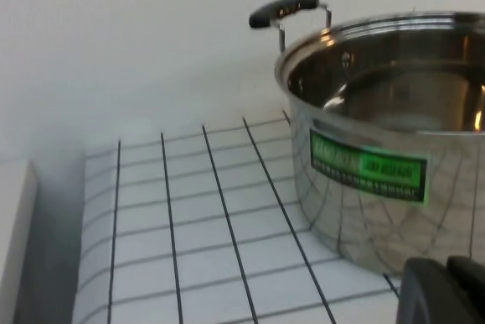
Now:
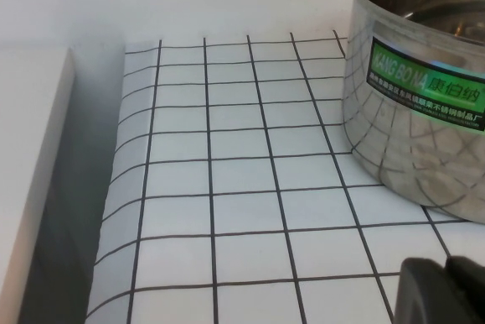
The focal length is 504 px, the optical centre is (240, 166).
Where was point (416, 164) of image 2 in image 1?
[371, 237]
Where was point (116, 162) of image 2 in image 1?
[81, 270]
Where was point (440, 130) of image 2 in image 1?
[384, 205]
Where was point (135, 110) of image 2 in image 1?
[98, 214]
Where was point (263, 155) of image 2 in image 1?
[226, 243]
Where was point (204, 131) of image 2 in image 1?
[167, 226]
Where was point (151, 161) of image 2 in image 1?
[116, 264]
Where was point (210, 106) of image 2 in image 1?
[172, 200]
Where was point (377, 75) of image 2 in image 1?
[319, 160]
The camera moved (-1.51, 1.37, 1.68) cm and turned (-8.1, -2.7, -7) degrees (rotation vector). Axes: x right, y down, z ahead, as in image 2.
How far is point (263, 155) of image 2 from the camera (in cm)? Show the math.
Match in image 1: (226, 243)
Lens distortion: small
With the camera's turn undone = (226, 243) rotated by (8.1, 2.7, 7) degrees = (245, 170)
Parallax in x = 245 - 263 = -18 px
Pixels from centre = 245 - 240 = 5 px
Depth = (focal length * move right - pixels from centre * move ahead) / parallax = (504 * (-1.51) - 5 * 1.68) / (-18) = (-761.04 - 8.4) / (-18) = -769.44 / (-18) = 42.7 cm
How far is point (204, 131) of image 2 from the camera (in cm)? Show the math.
Match in image 1: (167, 226)
Lens distortion: small
With the camera's turn undone = (167, 226) rotated by (8.1, 2.7, 7) degrees = (189, 147)
Parallax in y = 147 - 131 = 16 px
Pixels from centre = 147 - 166 = -19 px
Depth = (focal length * move down - pixels from centre * move ahead) / parallax = (504 * 1.37 - (-19) * 1.68) / 16 = (690.48 - (-31.92)) / 16 = 722.4 / 16 = 45.1 cm
